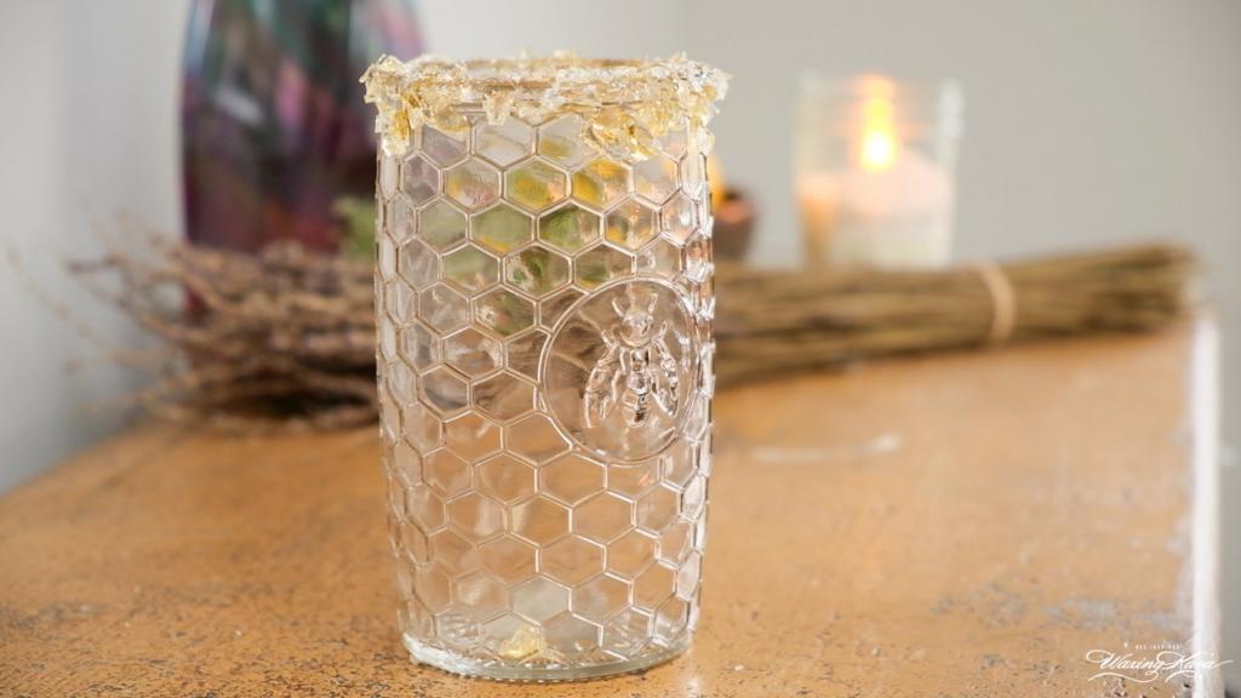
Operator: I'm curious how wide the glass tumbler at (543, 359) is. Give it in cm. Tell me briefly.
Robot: 7.8 cm, roughly.
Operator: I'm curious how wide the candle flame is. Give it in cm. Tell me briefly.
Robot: 1.4 cm, roughly.
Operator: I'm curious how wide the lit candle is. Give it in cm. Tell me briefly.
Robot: 6.6 cm, roughly.
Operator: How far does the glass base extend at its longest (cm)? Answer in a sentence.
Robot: I make the glass base about 6.5 cm.
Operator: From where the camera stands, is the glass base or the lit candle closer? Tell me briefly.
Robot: Looks like the glass base.
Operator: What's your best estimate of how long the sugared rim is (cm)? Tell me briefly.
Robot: Estimated 8.2 cm.
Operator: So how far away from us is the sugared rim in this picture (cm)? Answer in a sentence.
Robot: The camera is 51.9 cm from the sugared rim.
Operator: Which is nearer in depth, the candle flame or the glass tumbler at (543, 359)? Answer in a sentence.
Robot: The glass tumbler is nearer the lens.
